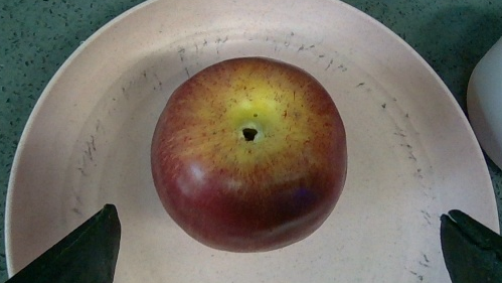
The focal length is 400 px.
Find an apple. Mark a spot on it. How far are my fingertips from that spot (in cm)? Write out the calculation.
Where the fingertips would meet: pixel (277, 222), depth: about 10.2 cm
Apple: pixel (248, 153), depth: about 12.9 cm
Forward = object depth - fingertip depth = 12.9 - 10.2 = 2.7 cm
Right of the fingertips: about -0.7 cm
Down from the fingertips: about -1.6 cm
Distance = sqrt(forward^2 + right^2 + down^2) = sqrt(2.7^2 + (-0.7)^2 + (-1.6)^2) = 3.2 cm
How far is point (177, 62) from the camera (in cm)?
21.2
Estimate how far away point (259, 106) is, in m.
0.136
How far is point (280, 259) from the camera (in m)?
0.191
